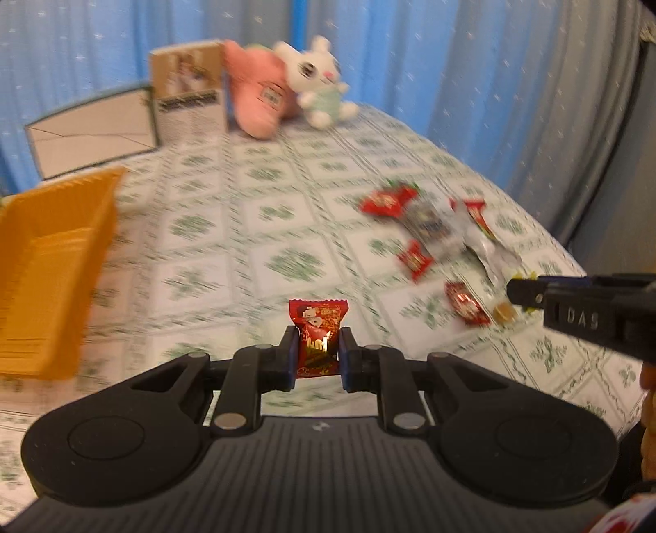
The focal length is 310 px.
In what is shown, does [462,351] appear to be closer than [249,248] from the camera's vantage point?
Yes

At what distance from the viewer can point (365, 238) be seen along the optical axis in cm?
32.4

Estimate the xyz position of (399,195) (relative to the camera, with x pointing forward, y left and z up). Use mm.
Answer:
(348, -93, 75)

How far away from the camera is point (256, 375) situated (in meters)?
0.081

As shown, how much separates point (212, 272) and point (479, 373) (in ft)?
0.826

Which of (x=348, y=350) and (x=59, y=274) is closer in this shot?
(x=348, y=350)

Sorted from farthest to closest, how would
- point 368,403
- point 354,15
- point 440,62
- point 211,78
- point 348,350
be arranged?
point 440,62 > point 354,15 > point 211,78 > point 368,403 > point 348,350

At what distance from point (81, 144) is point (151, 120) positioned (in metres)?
0.151

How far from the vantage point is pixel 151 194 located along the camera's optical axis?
1.210ft

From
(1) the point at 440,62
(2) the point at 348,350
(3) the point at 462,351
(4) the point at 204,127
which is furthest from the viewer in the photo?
(1) the point at 440,62

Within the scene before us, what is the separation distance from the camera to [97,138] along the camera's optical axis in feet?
1.361

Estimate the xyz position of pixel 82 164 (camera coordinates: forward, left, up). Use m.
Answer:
(0.429, 0.451, 0.181)

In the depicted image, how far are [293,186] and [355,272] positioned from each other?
159mm

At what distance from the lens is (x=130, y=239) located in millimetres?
305

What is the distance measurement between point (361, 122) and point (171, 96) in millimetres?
386

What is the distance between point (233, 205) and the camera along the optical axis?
0.357 metres

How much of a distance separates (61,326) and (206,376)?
15.7 cm

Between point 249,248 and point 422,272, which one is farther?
point 249,248

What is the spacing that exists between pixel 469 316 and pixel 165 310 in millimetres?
264

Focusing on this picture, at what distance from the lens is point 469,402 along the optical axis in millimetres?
63

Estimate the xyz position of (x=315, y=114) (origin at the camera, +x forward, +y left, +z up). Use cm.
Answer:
(52.2, 1.0, 26.8)

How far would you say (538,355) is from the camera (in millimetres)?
220

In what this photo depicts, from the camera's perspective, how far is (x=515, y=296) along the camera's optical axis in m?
0.178
